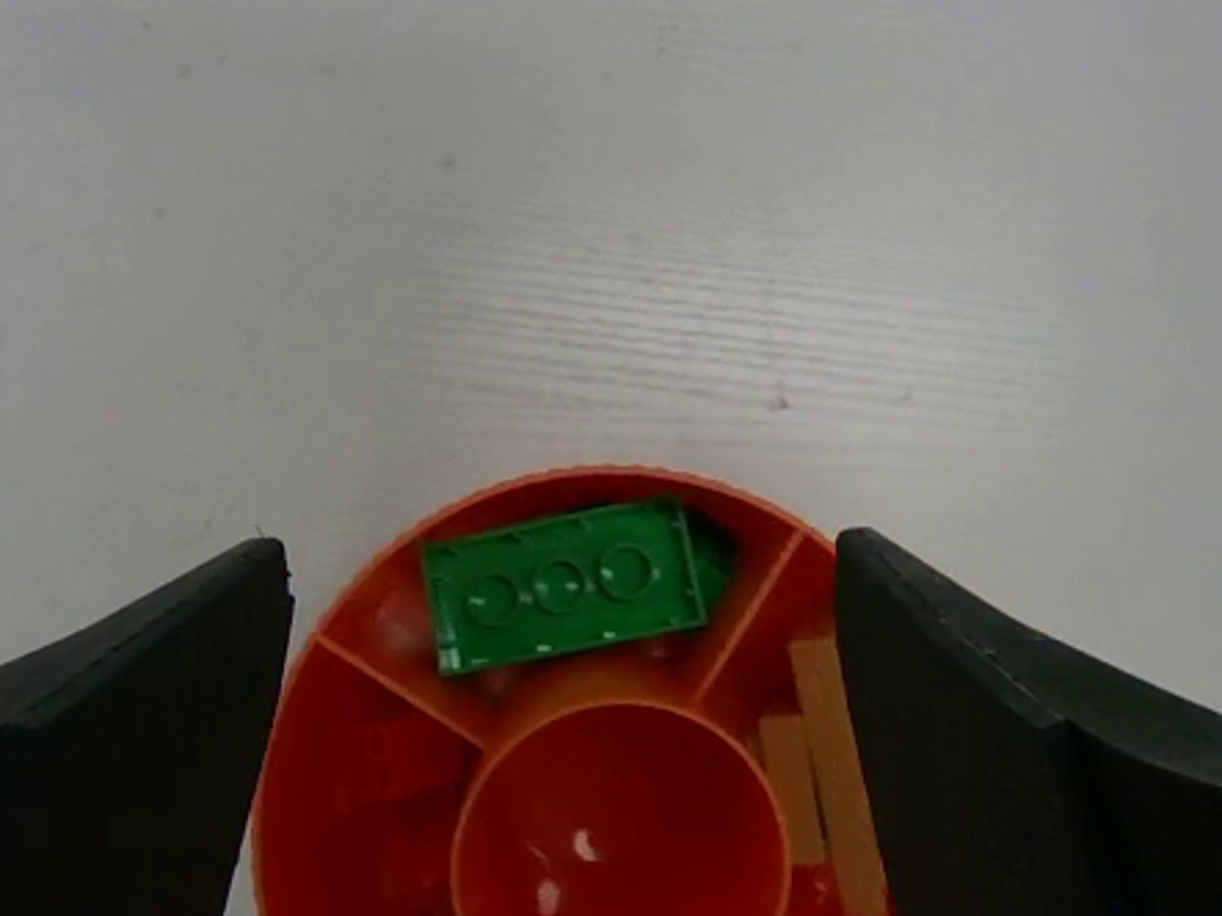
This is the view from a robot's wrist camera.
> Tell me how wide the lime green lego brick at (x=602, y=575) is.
31 millimeters
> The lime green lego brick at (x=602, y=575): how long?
63 millimeters
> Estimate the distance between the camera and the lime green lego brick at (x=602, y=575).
255 millimeters
